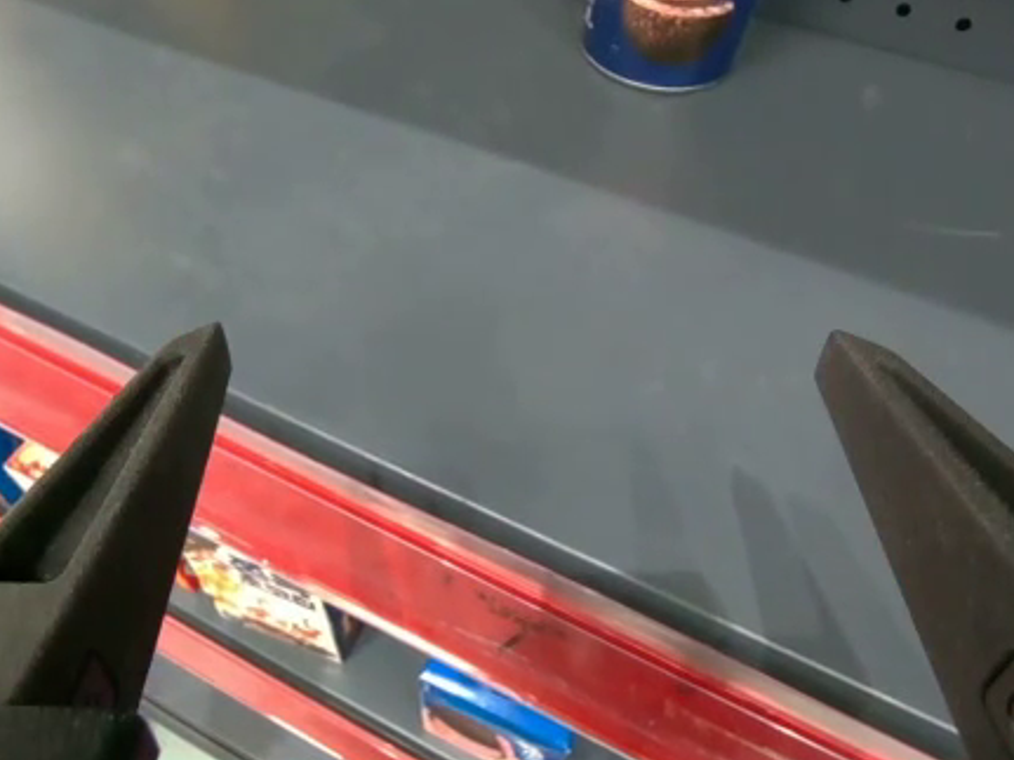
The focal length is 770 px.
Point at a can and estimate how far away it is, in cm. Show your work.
Pixel: (669, 15)
Endpoints: (584, 22), (746, 22)
Size in pixels = 746 - 584 = 162 px
Physical size ≈ 7.1 cm
Depth = focal length · physical size / size in pixels = 770 · 7.1 / 162 = 33.7 cm
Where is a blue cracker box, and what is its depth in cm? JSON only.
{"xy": [474, 716], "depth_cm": 49.6}
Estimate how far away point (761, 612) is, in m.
0.214
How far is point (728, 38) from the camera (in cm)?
34.2
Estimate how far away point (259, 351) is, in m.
0.258
